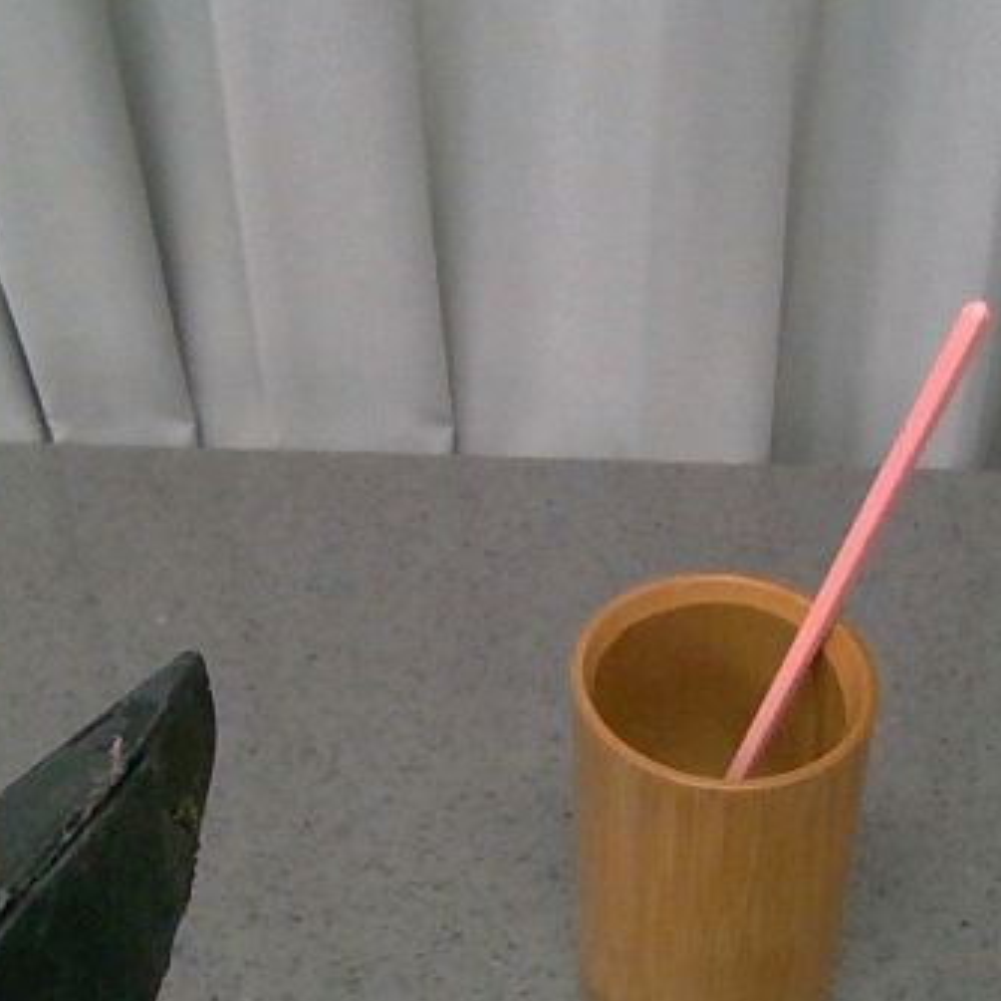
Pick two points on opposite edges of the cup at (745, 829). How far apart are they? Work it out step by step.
True size ~ 7.4 cm
Opposite edges: (578, 829), (856, 829)
Size in pixels = 856 - 578 = 278 px
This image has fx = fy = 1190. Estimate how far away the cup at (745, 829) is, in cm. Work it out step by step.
Distance = focal length * true size / size in pixels = 1190 * 7.4 / 278 = 31.7 cm
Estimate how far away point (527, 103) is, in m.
0.561
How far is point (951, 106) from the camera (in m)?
0.549
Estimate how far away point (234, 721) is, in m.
0.478
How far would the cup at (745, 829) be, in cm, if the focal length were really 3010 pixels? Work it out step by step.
Distance = focal length * true size / size in pixels = 3010 * 7.4 / 278 = 80.1 cm
